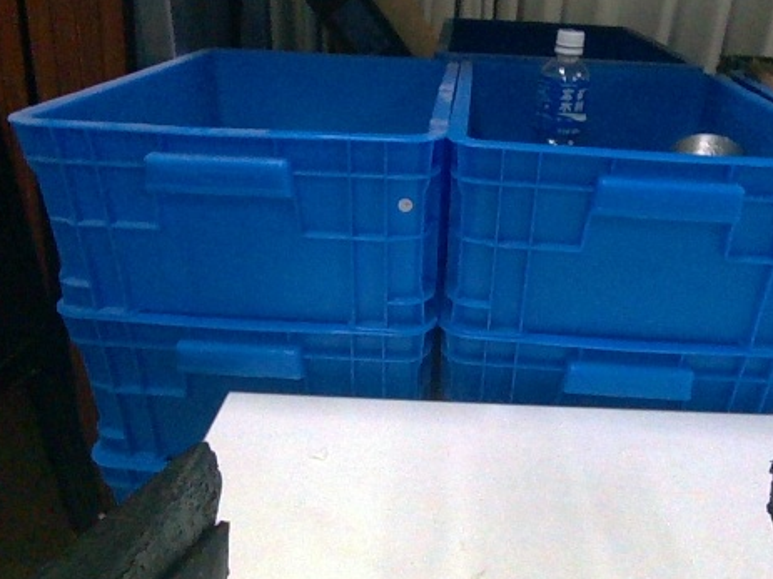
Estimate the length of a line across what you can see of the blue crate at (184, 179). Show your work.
Physical span ≈ 29.4 cm
Endpoints: (35, 170), (439, 195)
Span in pixels = √((439 - 35)² + (195 - 170)²) = 405 px
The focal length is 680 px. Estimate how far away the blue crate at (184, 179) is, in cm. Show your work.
Distance = focal length · physical span / span in pixels = 680 · 29.4 / 405 = 49.4 cm
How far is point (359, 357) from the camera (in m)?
0.556
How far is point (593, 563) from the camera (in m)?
0.417
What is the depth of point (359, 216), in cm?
49.7
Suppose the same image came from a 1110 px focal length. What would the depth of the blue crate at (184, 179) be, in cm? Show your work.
Distance = focal length · physical span / span in pixels = 1110 · 29.4 / 405 = 80.6 cm
